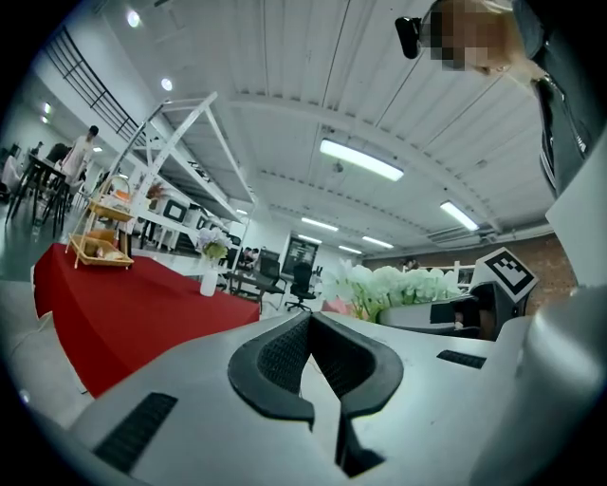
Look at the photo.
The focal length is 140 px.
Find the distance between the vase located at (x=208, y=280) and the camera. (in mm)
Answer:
545
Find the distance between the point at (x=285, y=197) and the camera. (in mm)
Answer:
4201
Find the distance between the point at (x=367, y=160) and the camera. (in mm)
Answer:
1651
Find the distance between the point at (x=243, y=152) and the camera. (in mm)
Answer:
2356
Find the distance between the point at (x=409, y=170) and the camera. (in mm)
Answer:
1908
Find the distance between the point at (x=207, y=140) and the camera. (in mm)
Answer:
1038
